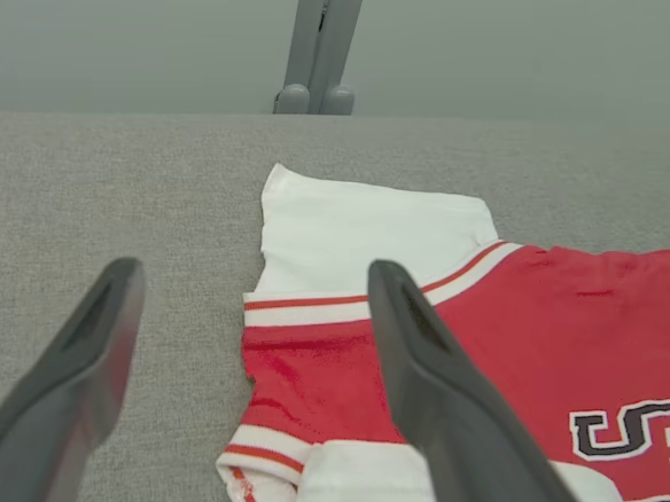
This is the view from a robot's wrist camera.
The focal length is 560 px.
Input: closer to camera: the spot at pixel <75, 420> or the spot at pixel <234, 472>? Reply in plain English.
Output: It's the spot at pixel <75, 420>.
Input: Camera-to-spot at pixel <224, 468> range, in inches? Reply in plain English.
Output: Depth: 8 inches.
Input: Which of these is closer to the viewer: the spot at pixel <365, 7> or the spot at pixel <571, 199>? Reply in plain English.
Output: The spot at pixel <571, 199> is closer to the camera.
Input: How far does the spot at pixel <157, 56> lie from the point of view of this shot, in inches? Reply in plain English.
Output: It's about 24 inches away.
